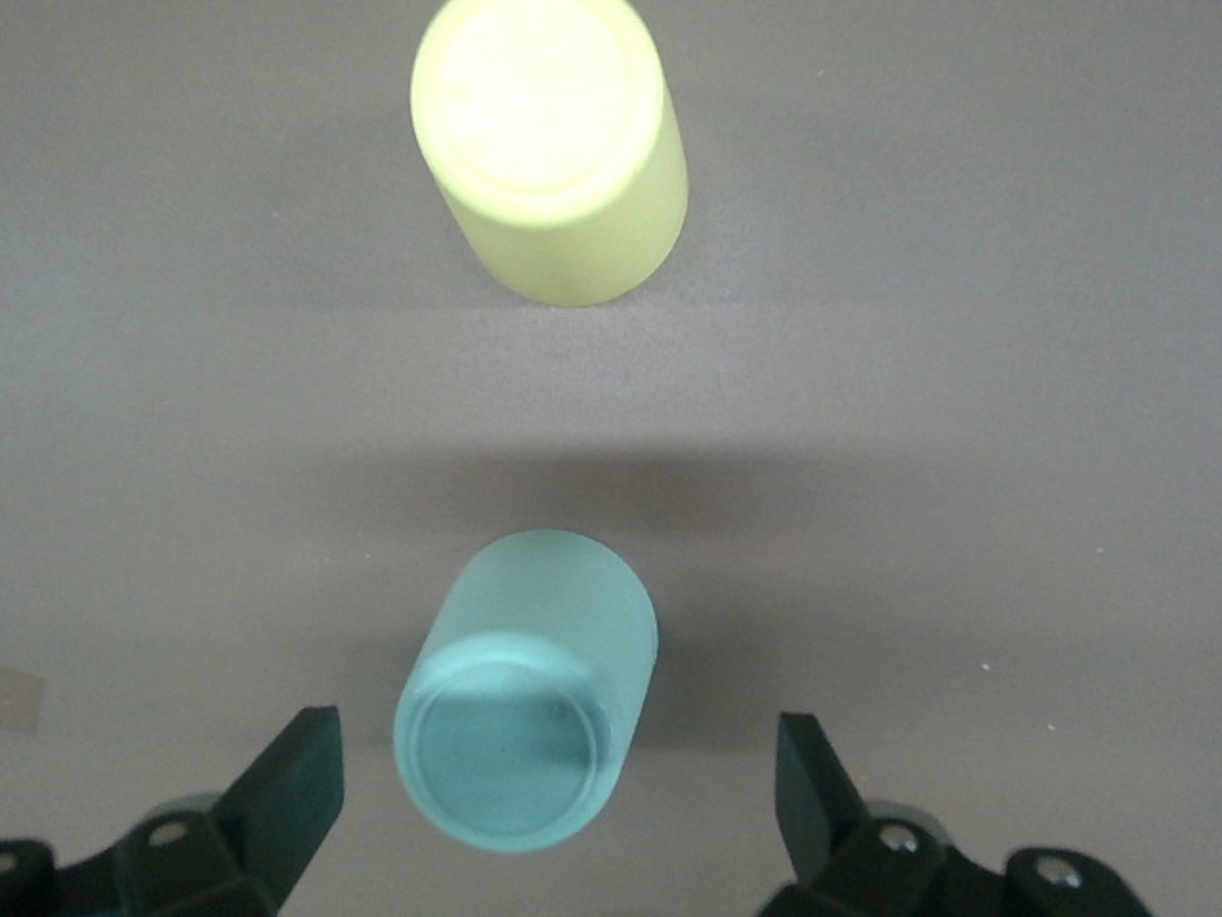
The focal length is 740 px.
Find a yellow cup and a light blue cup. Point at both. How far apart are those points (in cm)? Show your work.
Yellow cup: at (545, 123), depth: about 16.0 cm
Light blue cup: at (524, 692), depth: about 17.0 cm
Difference in the image plane: about 12.7 cm
Depth difference = 17.0 - 16.0 = 1.0 cm
Straight-line distance = sqrt(difference in the image plane^2 + depth difference^2) = sqrt(12.7^2 + 1.0^2) = 12.7 cm
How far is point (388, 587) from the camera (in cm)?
25.9
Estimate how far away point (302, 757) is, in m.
0.130
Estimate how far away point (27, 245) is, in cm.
25.2
